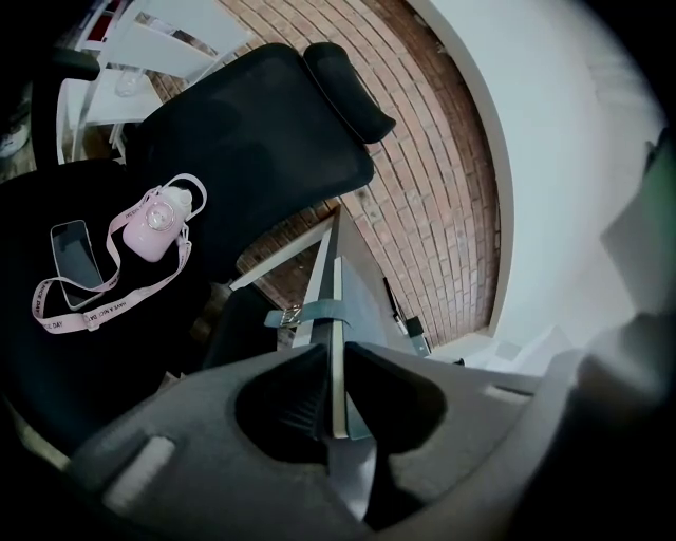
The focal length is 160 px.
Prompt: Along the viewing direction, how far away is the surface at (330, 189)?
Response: 38.4 centimetres

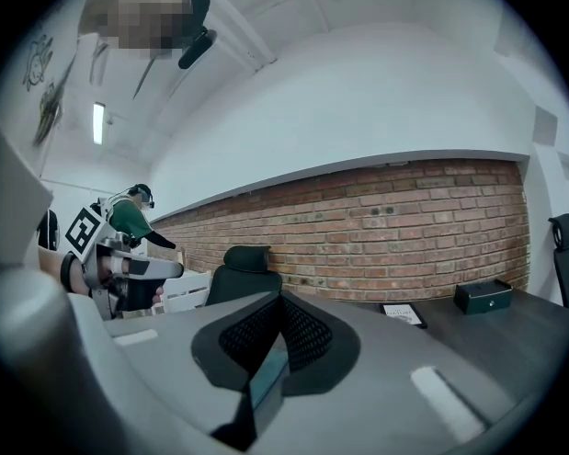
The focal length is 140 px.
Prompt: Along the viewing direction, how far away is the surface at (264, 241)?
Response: 89.8 centimetres

